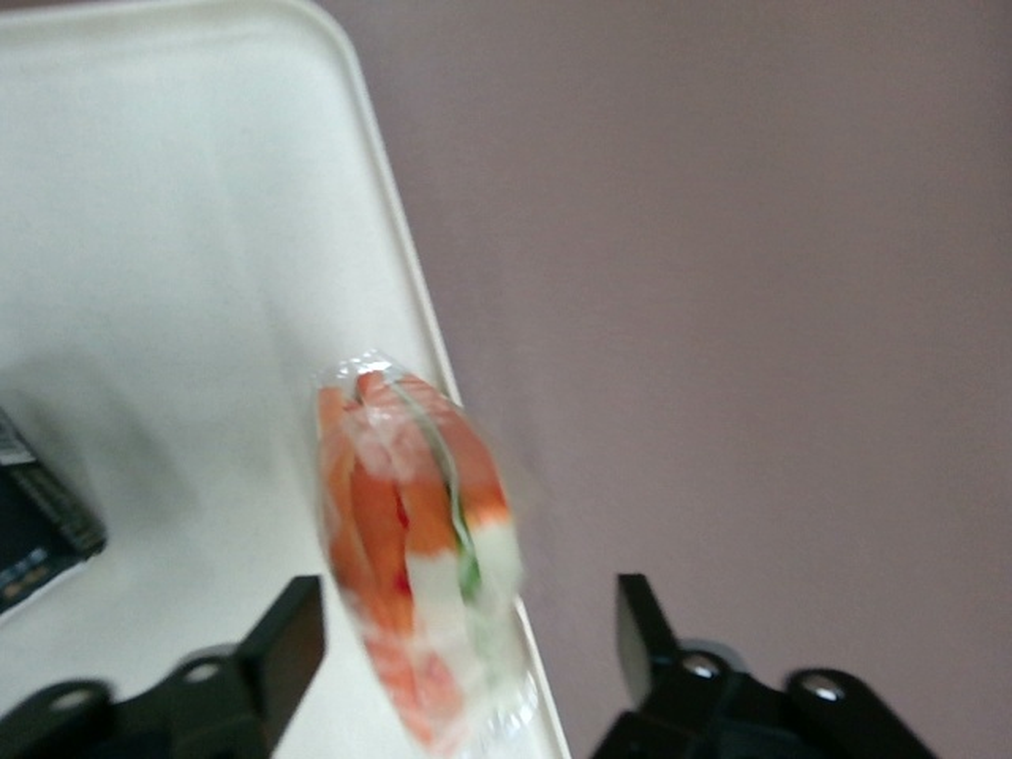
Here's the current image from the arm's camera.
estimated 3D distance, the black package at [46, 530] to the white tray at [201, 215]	12 centimeters
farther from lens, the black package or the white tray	the white tray
